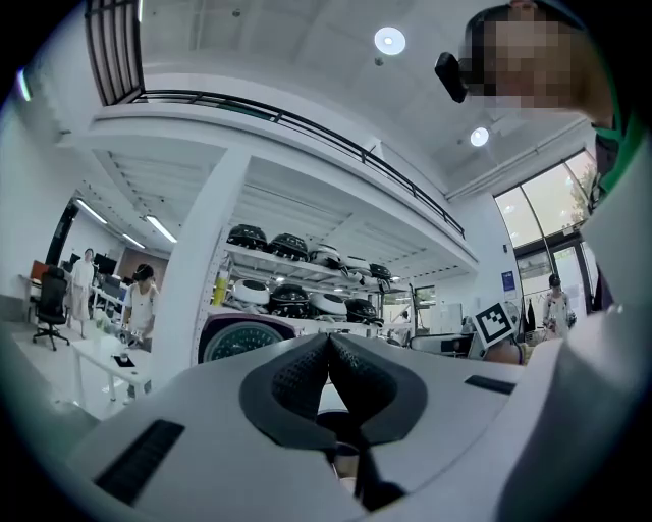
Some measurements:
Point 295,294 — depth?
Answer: Around 1129 mm.
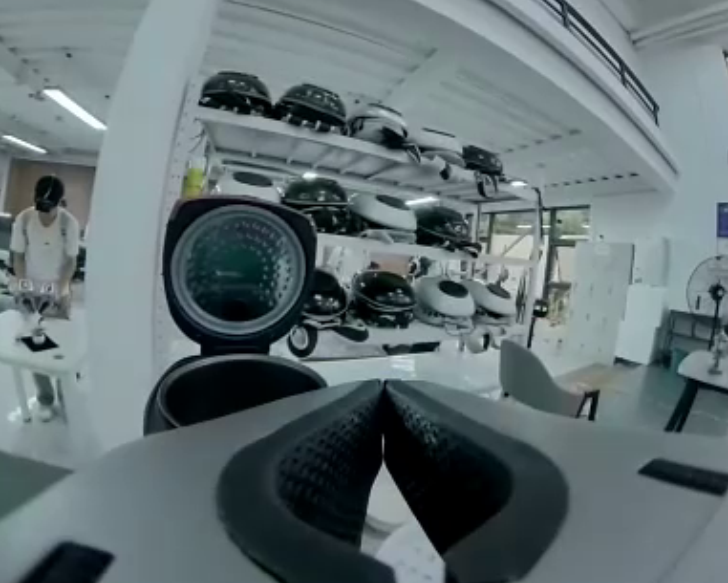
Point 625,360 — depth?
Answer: Around 3322 mm.
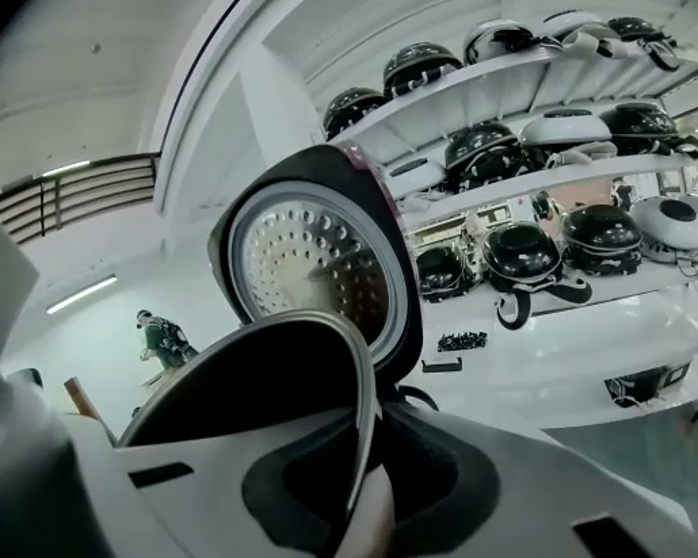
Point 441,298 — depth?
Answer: Around 905 mm.
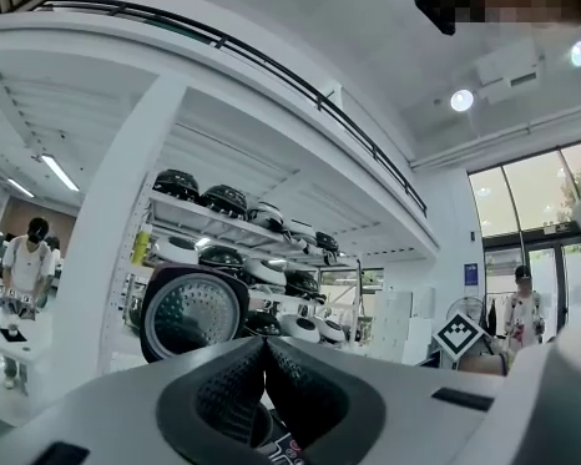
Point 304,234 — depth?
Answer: Around 1492 mm.
